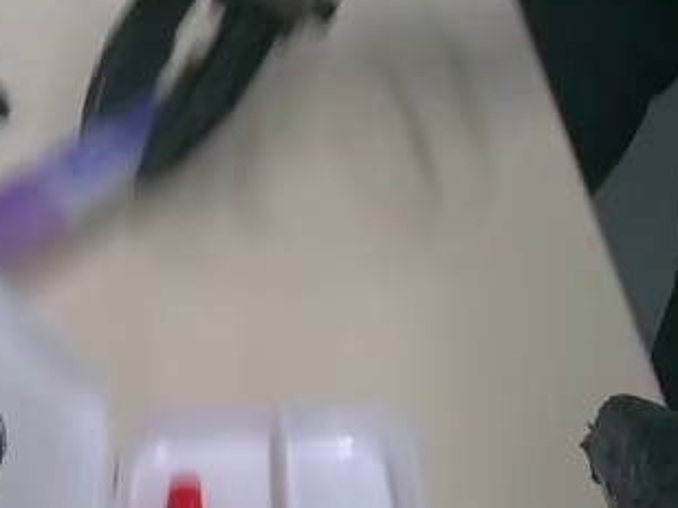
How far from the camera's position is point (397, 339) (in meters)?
0.301

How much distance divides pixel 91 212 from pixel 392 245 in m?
0.117

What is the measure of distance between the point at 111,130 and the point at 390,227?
11.1 cm

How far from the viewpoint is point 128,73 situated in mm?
320

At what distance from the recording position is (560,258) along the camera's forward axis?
33.8 cm

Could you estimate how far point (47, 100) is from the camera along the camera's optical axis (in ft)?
1.270

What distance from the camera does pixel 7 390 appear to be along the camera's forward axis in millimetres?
206

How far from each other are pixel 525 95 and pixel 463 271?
121 mm

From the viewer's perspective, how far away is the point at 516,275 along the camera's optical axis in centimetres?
32.9

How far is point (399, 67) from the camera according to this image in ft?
1.379

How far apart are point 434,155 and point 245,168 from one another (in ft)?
0.261

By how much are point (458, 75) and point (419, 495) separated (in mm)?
227

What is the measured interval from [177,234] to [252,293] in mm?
41

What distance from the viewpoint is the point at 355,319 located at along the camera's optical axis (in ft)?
1.004

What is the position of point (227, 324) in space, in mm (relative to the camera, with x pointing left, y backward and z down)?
(39, -299, 25)

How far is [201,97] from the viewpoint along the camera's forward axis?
12.02 inches

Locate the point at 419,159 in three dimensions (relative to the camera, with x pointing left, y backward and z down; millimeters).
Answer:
(-32, -373, -38)

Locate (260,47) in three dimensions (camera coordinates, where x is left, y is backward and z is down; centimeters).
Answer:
(2.7, -30.2, -6.9)
